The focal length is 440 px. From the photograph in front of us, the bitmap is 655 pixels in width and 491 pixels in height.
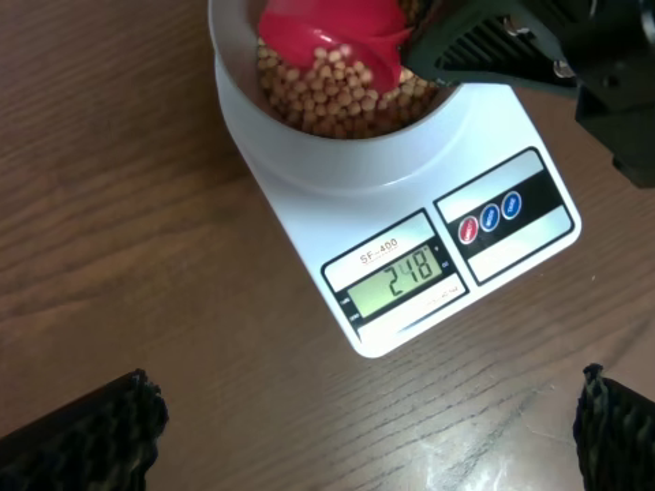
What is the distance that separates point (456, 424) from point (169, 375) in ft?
0.57

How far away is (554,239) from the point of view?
0.802 feet

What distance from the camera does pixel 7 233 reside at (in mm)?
282

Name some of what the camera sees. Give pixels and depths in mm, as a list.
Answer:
- white scale (296,217): 246 mm

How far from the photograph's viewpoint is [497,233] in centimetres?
24.5

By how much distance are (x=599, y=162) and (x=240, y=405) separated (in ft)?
0.87

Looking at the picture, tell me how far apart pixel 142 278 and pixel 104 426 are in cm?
20.3

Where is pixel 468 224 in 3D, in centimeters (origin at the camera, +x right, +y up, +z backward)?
(8.0, 1.2, -24.5)

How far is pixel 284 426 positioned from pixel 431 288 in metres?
0.12

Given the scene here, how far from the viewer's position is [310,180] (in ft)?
0.71

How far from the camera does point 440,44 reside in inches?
5.45

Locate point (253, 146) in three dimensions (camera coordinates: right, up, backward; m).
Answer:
(-0.035, 0.047, -0.216)

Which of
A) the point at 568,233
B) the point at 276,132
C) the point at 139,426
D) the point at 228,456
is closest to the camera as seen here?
the point at 139,426

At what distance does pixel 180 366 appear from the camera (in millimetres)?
271

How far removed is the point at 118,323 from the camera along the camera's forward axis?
274 mm

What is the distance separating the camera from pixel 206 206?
0.28 meters

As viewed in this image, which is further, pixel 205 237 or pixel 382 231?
pixel 205 237

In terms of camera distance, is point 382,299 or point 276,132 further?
point 382,299
